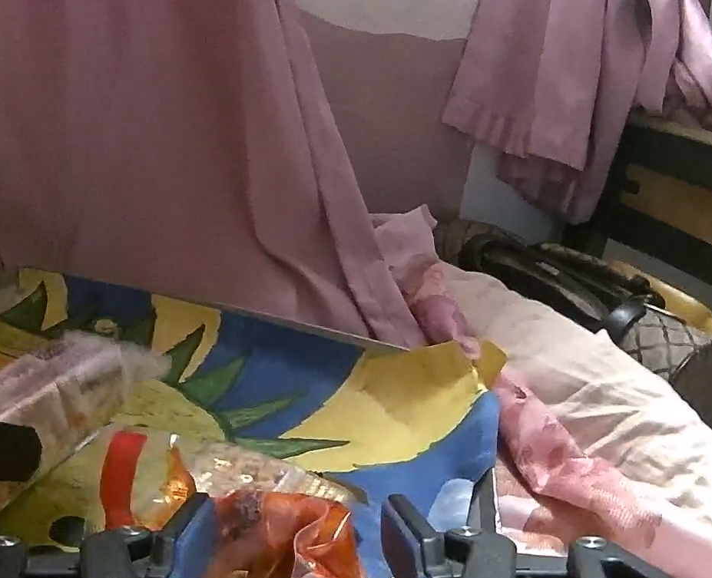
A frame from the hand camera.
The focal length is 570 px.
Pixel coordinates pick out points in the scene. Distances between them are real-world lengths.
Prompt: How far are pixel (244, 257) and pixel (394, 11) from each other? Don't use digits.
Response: Thirty-four centimetres.

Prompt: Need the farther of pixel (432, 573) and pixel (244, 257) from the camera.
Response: Pixel (244, 257).

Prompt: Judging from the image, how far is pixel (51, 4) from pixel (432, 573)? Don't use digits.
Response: Forty-six centimetres.

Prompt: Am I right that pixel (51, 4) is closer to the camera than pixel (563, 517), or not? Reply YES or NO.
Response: NO.

